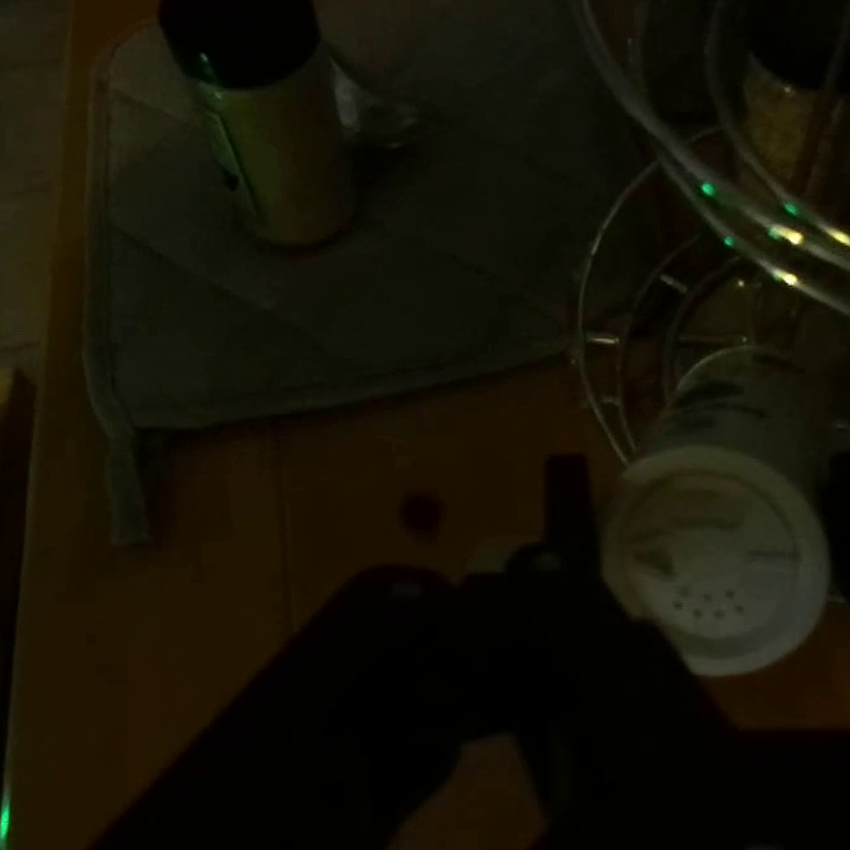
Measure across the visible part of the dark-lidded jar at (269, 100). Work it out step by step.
Real span ≈ 4.3 cm
Opposite edges: (204, 128), (331, 75)
Span in the image = sqrt((331 - 204)^2 + (128 - 75)^2) = 138 px
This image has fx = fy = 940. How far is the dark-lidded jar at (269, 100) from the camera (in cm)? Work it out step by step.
Distance from the camera = focal length * real span / span in the image = 940 * 4.3 / 138 = 29.3 cm
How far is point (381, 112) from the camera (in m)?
0.363
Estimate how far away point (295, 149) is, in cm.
30.2
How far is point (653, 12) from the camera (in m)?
0.393
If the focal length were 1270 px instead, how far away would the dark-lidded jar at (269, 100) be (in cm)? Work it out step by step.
Distance from the camera = focal length * real span / span in the image = 1270 * 4.3 / 138 = 39.6 cm
